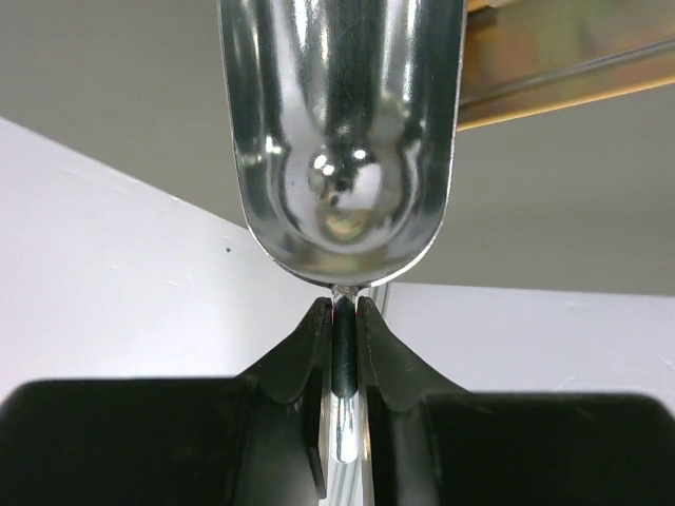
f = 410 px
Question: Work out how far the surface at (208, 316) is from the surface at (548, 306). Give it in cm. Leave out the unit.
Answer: 49.4

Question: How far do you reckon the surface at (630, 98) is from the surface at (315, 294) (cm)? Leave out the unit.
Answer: 54.9

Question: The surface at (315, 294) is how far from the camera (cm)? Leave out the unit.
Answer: 68.9

